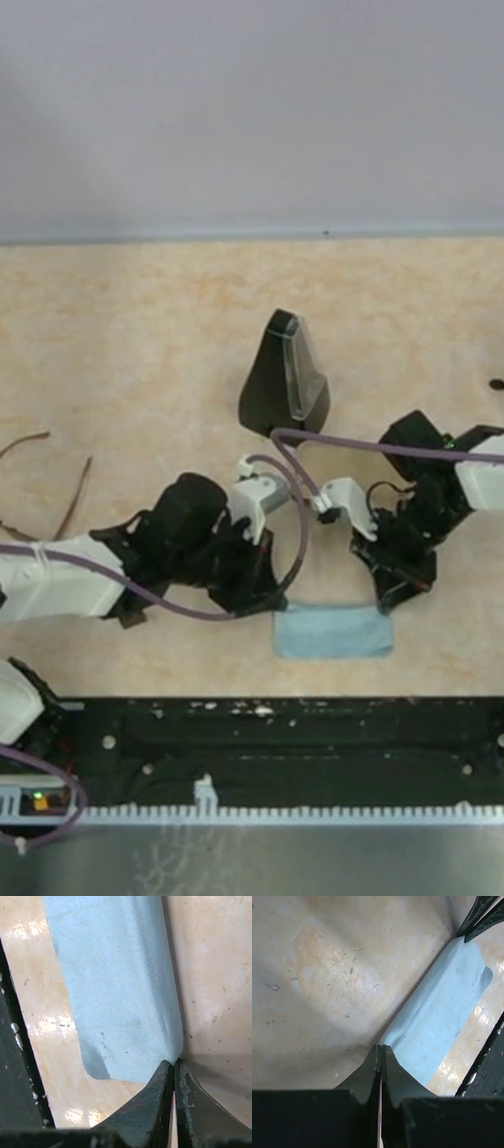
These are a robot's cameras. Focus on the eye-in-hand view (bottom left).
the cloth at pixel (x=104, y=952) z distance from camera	15 cm
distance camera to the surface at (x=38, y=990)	19 cm
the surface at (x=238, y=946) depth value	12 cm
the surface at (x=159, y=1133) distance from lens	7 cm
